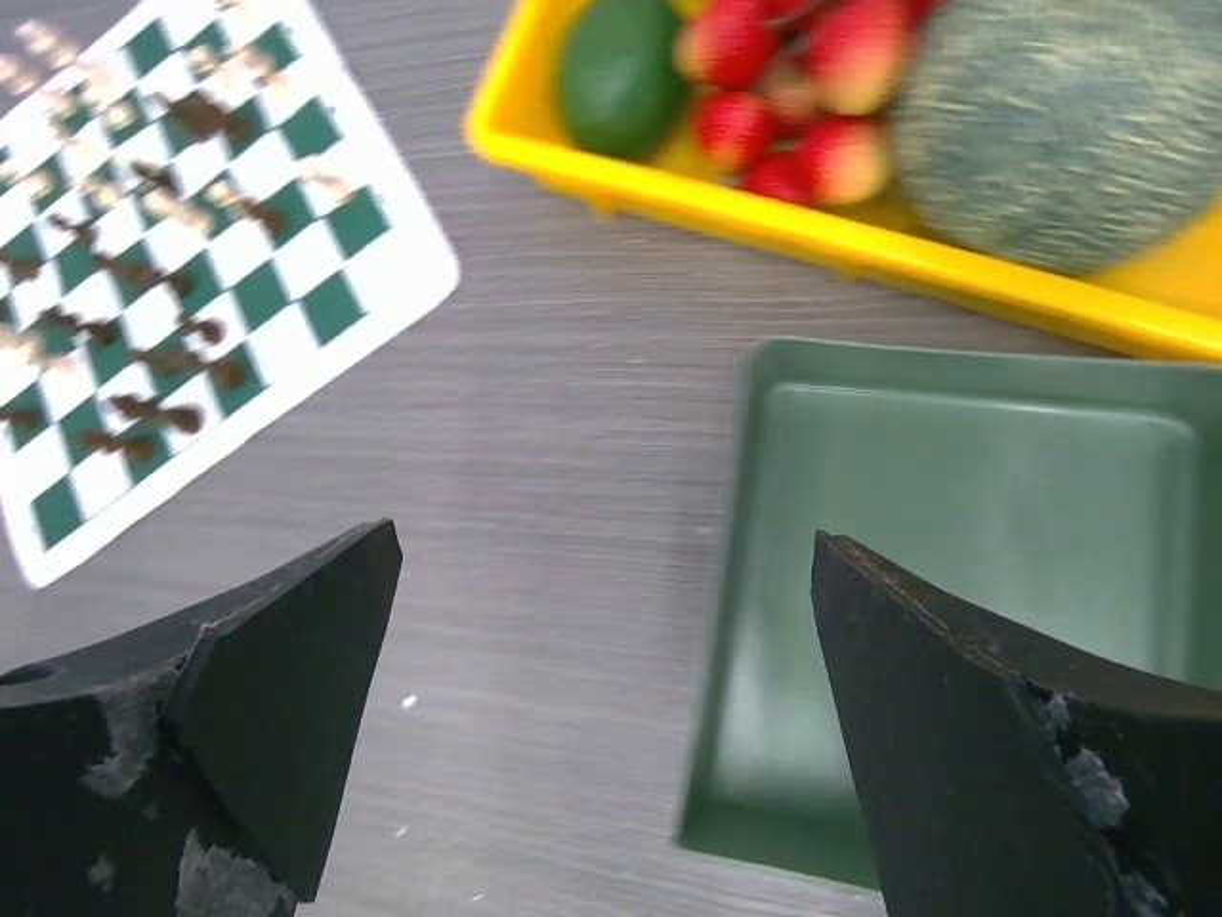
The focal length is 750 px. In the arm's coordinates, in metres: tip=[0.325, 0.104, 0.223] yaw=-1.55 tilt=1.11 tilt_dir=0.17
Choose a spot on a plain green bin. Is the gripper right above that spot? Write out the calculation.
Plain green bin: at (974, 554)
Spot straight below the gripper: (739, 590)
Error right in the picture ≈ 0.100 m
Error up in the picture ≈ 0.014 m
Picture right, in the arm's axes = (cos(yaw), sin(yaw)) = (cos(-1.55), sin(-1.55)) = (0.021, -1.000)
Picture up, in the arm's axes = (-sin(yaw), cos(yaw)) = (1.000, 0.021)
Move = error right · picture right + error up · picture up = 0.100 · (0.021, -1.000) + 0.014 · (1.000, 0.021) = (0.016, -0.100) m
New position = tip + move = (0.325, 0.104) + (0.016, -0.100) = (0.341, 0.004) m
Distance to move = √(0.016² + (-0.100)²) = 0.101 m
Lined up (within 0.02 m)? 0.101 ≥ 0.02, so no
